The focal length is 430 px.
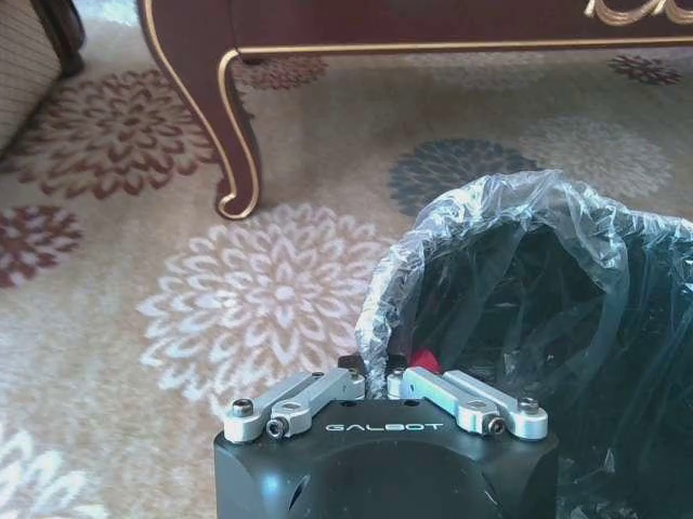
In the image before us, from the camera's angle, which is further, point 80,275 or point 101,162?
point 101,162

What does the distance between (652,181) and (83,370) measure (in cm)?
116.6

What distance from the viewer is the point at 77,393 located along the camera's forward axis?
1.935 feet

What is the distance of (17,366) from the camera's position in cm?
61.5

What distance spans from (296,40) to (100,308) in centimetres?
51.5

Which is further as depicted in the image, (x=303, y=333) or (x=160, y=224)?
(x=160, y=224)

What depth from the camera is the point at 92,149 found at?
97.5 centimetres

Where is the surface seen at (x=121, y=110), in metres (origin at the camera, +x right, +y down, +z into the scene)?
(-0.584, -0.402, 1.094)

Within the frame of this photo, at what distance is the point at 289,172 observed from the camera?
0.935 meters

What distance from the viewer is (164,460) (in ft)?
1.751

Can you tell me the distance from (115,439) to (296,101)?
0.915 m

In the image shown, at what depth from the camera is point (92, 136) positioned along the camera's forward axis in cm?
101.1

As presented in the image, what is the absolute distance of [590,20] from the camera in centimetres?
62.6

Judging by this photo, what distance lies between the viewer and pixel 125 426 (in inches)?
22.06

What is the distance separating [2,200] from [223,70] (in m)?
0.583

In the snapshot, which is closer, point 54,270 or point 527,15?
point 527,15

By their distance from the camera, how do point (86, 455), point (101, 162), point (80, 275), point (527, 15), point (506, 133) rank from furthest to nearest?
point (506, 133) → point (101, 162) → point (80, 275) → point (527, 15) → point (86, 455)

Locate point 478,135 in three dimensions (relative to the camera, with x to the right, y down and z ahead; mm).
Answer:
(323, -324, 1053)

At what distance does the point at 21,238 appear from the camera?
0.785 m

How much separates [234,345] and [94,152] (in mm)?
644

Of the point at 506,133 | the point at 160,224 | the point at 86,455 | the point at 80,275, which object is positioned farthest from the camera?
the point at 506,133

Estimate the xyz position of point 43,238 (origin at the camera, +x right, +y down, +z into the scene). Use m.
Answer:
(-0.566, -0.052, 0.787)

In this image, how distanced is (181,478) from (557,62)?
4.978 ft
